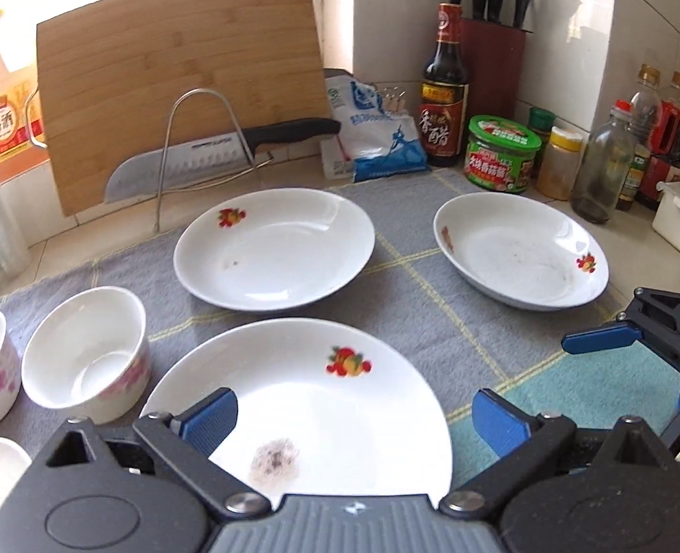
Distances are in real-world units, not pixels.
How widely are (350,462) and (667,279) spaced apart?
443 mm

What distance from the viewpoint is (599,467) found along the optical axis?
0.056 meters

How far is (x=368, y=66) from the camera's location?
505 mm

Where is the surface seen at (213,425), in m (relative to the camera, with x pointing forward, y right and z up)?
(0.115, -0.043, -0.050)

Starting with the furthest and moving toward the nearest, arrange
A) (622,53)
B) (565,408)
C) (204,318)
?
1. (622,53)
2. (204,318)
3. (565,408)

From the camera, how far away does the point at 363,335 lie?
9.45 inches

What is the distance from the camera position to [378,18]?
0.459 m

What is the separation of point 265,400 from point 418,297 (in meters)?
0.157

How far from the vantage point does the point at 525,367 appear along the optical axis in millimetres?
255

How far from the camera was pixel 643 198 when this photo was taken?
0.480m

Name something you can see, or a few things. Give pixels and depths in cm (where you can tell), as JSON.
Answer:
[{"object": "wire stand", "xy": [198, 151]}, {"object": "vinegar bottle", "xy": [442, 91], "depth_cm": 45.1}, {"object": "bamboo cutting board", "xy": [183, 70], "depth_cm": 36.2}]

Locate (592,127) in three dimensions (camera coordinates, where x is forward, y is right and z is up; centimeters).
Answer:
(41.6, 35.6, 22.1)

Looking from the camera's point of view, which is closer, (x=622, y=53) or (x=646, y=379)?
(x=646, y=379)

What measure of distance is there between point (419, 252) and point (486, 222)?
0.093 meters

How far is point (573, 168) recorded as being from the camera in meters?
0.434

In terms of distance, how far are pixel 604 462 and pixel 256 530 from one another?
2.86 inches

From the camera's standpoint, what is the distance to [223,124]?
40.0 centimetres

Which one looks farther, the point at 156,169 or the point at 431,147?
the point at 431,147
